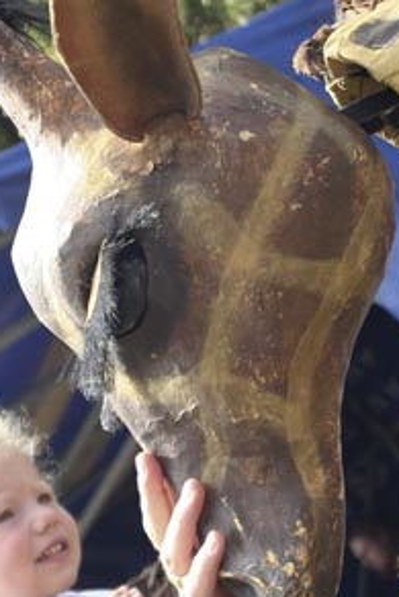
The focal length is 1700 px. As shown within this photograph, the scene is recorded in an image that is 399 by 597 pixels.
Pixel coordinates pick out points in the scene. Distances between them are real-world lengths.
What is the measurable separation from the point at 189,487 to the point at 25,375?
311cm

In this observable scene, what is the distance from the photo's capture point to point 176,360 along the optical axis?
1.36 meters

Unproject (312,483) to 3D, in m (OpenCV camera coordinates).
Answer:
(0.09, 0.15, 1.34)

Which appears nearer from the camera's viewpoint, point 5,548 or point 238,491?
point 238,491

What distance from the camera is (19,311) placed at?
4296mm

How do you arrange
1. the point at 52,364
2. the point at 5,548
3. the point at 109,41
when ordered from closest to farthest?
the point at 109,41
the point at 5,548
the point at 52,364

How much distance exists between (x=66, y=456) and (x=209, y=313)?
11.6ft

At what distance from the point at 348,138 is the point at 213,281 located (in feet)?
0.55

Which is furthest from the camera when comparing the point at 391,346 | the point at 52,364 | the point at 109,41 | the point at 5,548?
the point at 391,346

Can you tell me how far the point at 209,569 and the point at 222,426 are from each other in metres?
0.12

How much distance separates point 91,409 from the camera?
15.9 feet

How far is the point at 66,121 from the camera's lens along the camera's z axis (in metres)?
1.47

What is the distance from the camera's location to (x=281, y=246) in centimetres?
136

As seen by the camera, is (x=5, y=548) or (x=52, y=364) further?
(x=52, y=364)

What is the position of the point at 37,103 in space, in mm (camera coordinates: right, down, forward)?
(-140, -169, 1495)

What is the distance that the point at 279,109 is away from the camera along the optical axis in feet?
4.58

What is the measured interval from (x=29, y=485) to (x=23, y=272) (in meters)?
0.92

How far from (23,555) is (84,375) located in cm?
92

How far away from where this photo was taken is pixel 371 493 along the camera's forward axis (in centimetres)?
595

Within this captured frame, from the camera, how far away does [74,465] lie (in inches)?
192

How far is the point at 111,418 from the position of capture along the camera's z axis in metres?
1.44

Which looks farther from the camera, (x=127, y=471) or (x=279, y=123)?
(x=127, y=471)

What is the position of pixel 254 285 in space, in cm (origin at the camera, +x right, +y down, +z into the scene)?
(4, -1, 135)
